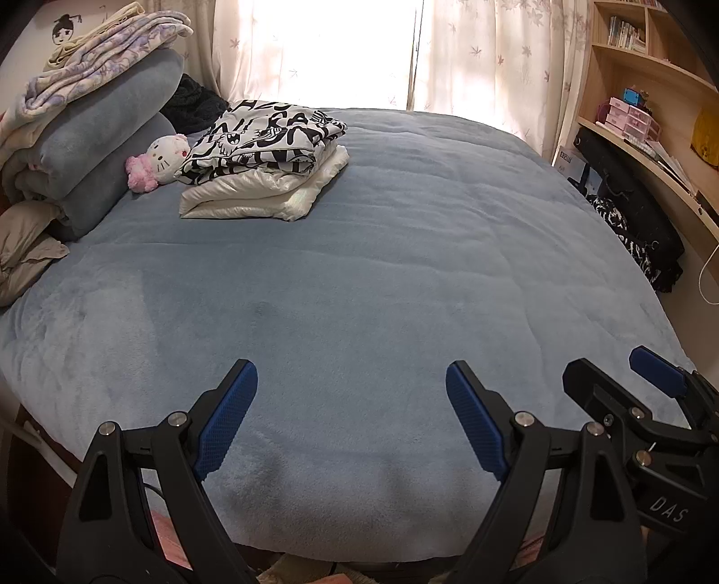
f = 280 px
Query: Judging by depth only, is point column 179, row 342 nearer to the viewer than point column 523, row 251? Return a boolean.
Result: True
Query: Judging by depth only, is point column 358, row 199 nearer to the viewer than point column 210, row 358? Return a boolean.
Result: False
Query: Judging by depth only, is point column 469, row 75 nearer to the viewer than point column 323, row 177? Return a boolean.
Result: False
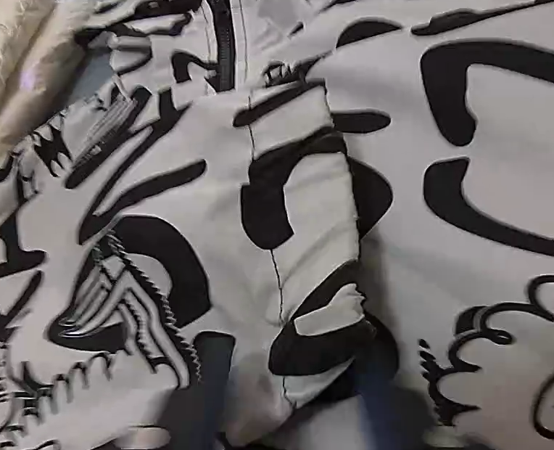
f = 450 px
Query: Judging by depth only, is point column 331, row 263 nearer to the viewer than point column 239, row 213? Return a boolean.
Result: True
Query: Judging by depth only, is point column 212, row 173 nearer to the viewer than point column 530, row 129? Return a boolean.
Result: False
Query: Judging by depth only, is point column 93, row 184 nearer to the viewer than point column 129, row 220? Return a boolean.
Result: False
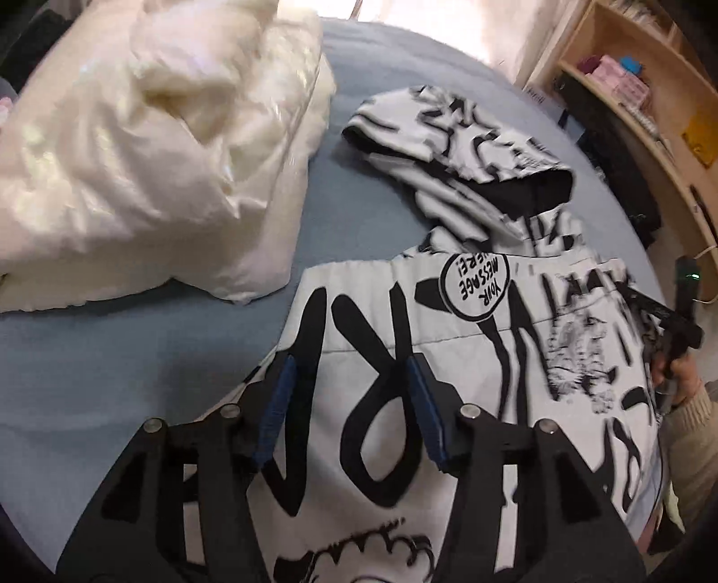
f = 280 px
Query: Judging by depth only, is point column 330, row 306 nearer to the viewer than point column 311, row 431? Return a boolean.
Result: False
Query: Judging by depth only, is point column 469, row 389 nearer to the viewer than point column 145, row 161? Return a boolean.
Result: False
